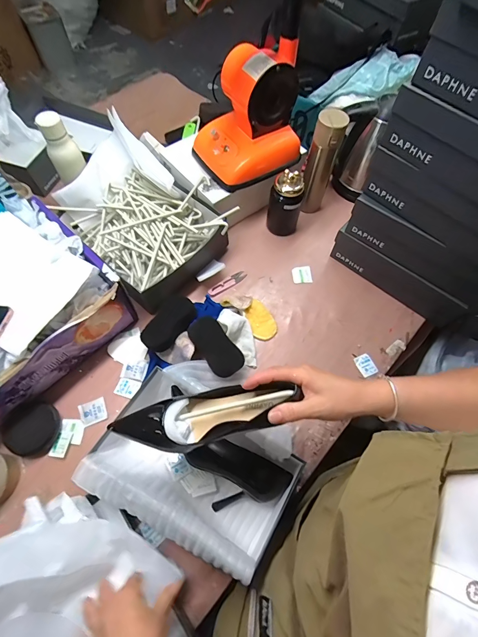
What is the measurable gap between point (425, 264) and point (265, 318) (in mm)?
328

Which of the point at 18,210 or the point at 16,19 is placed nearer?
the point at 18,210

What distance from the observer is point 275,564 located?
1.558 ft

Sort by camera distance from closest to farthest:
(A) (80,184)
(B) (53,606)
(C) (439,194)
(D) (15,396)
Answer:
(B) (53,606)
(C) (439,194)
(D) (15,396)
(A) (80,184)

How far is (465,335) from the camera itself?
34.46 inches

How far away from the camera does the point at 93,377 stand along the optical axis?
651mm

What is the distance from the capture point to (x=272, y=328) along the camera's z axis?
2.313 ft

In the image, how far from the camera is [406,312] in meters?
0.735

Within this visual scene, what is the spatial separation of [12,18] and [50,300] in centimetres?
247.3

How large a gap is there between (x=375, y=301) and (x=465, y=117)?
39.4cm

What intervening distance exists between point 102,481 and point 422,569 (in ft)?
1.396

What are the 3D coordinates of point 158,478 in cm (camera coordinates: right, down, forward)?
(-13.4, 26.5, 53.8)

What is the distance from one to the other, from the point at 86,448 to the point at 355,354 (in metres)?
0.556

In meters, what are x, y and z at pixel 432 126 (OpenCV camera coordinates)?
(0.276, -0.274, 0.464)

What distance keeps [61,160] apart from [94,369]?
46.2 cm

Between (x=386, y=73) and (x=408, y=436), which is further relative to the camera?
(x=386, y=73)

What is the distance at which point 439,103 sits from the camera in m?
0.445

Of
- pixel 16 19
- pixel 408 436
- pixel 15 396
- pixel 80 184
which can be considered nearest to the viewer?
pixel 408 436

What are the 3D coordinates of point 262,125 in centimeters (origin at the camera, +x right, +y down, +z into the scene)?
(5.0, -40.3, 67.9)

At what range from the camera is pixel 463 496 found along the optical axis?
232 mm

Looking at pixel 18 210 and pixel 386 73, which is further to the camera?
pixel 386 73

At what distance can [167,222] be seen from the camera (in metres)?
0.713

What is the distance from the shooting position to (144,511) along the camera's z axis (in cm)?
47.2
